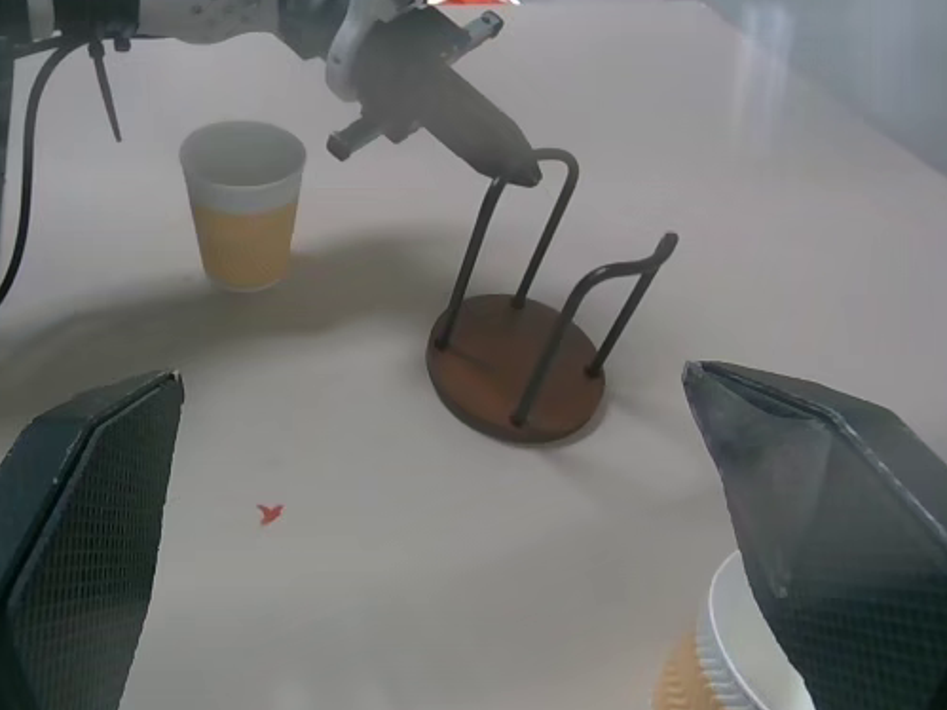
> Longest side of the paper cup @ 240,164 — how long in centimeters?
about 10.3cm
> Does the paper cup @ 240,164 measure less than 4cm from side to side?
no
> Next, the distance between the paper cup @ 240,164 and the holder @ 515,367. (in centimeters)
about 20.4cm
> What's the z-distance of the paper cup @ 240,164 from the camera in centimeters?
about 45.4cm
